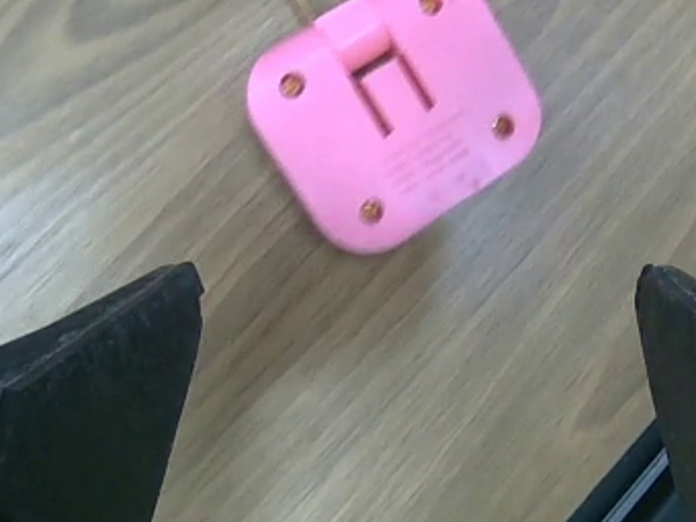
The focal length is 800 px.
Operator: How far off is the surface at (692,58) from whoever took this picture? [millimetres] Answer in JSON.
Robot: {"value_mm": 221}
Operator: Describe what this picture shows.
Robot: A pink plastic object with rounded corners and four screws lies on a wood-grain surface, with dark gripper fingers at the left and right edges.
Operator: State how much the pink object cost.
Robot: Can't tell from the photo.
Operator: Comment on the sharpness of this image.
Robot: The image is somewhat soft and slightly blurry.
